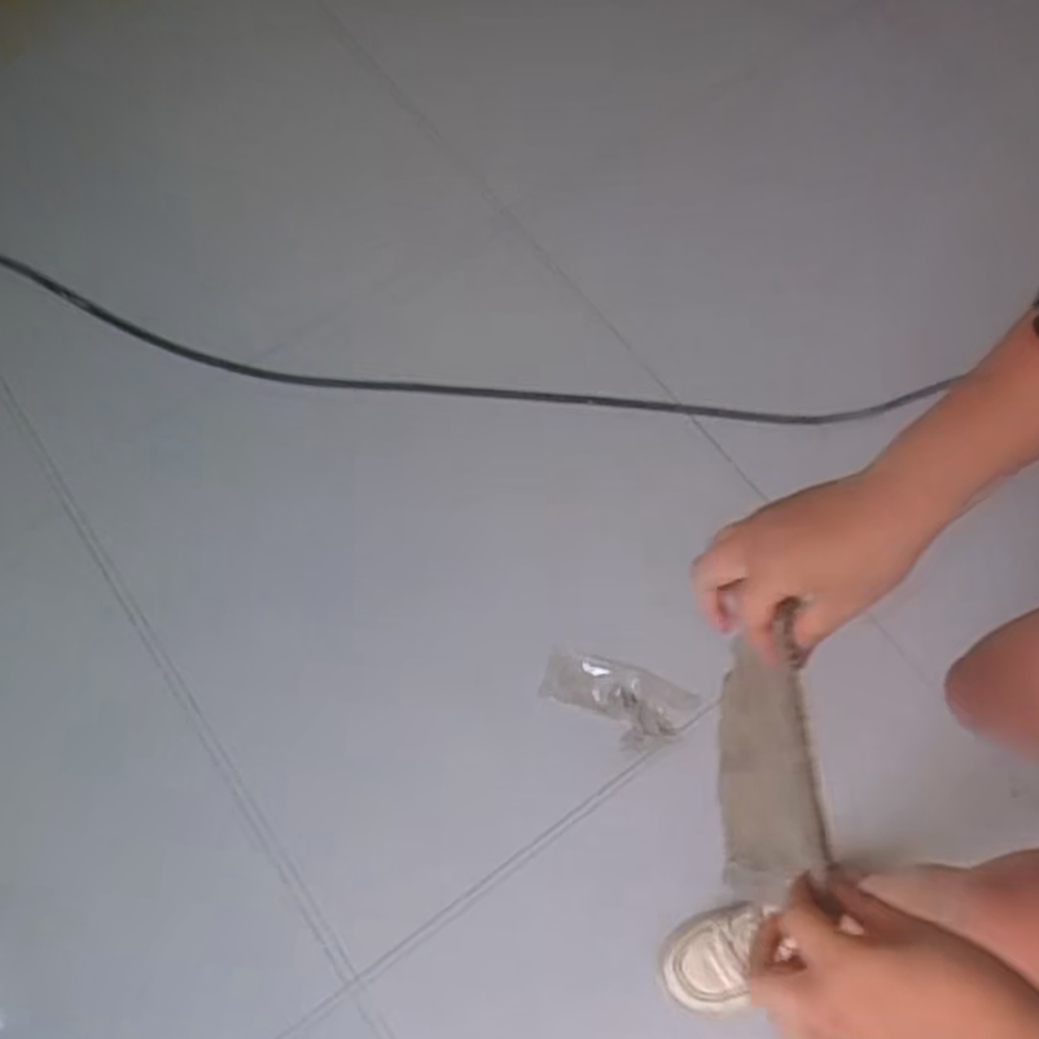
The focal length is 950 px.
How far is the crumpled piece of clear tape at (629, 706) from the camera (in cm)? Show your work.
Endpoints: (548, 659), (681, 730)
Real size ≈ 19.3 cm
Size in pixels = √((681 - 548)² + (730 - 659)²) = 151 px
Depth = focal length · real size / size in pixels = 950 · 19.3 / 151 = 121.4 cm
